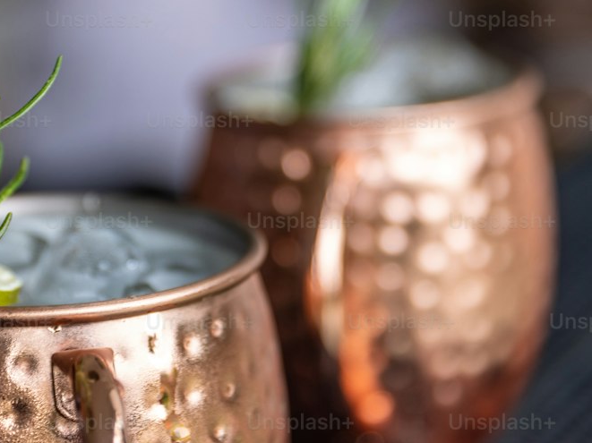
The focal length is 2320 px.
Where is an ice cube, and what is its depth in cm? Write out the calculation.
Location: (85, 268)
Opposite edges: (23, 287), (137, 252)
Span in pixels = √((137 − 23)² + (287 − 252)²) = 119 px
Real span ≈ 2.5 cm
Depth = focal length × real span ÷ span in pixels = 2320 × 2.5 ÷ 119 = 48.7 cm
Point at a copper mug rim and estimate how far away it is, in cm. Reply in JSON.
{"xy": [64, 310], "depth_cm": 43.4}
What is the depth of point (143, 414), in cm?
43.8
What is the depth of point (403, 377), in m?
0.559
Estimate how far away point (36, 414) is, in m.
0.434
